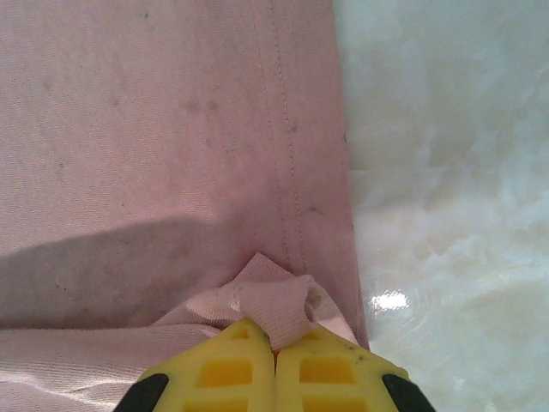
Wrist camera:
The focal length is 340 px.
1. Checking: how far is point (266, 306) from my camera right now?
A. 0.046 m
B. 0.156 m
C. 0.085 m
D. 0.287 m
C
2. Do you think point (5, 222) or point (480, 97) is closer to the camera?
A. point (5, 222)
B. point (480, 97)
B
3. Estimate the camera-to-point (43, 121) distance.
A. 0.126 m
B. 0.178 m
A
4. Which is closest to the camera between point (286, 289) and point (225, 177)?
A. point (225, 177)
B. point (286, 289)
B
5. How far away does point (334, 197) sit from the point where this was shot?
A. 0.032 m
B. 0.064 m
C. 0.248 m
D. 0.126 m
D
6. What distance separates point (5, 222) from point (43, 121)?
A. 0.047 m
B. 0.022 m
A
